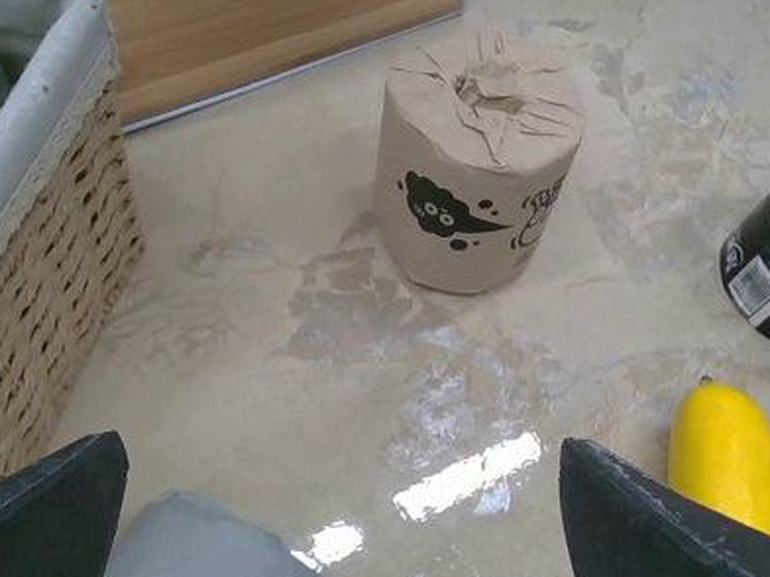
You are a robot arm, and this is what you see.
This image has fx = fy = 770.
[request] How wide do my fingers need to spread to hold the tan printed roll located at <480, 138> in m?
[reply] 0.101 metres
[request] How long is the tan printed roll located at <480, 138>, as best you can tell in m?
[reply] 0.145 metres
